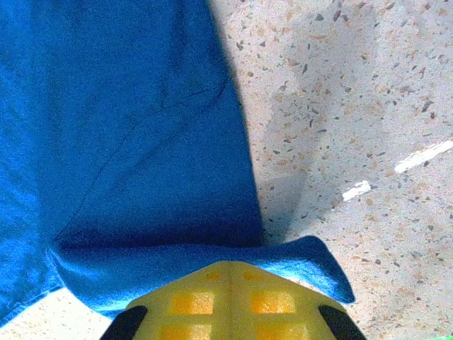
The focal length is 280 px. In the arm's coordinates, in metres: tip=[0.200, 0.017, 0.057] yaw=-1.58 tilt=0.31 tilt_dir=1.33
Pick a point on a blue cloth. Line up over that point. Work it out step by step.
Blue cloth: pixel (128, 193)
Spot straight below the gripper: (260, 208)
Offset right in the image ≈ -0.072 m
Offset up in the image ≈ 0.001 m
Image right, in the arm's axes = (cos(yaw), sin(yaw)) = (cos(-1.58), sin(-1.58)) = (-0.009, -1.000)
Image up, in the arm's axes = (-sin(yaw), cos(yaw)) = (1.000, -0.009)
Move = offset right × image right + offset up × image up = -0.072 × (-0.009, -1.000) + 0.001 × (1.000, -0.009) = (0.002, 0.072) m
New position = tip + move = (0.200, 0.017) + (0.002, 0.072) = (0.202, 0.089) m
Distance to move = √(0.002² + 0.072²) = 0.072 m
Lined up to begin with (within 0.02 m)? 0.072 ≥ 0.02, so no
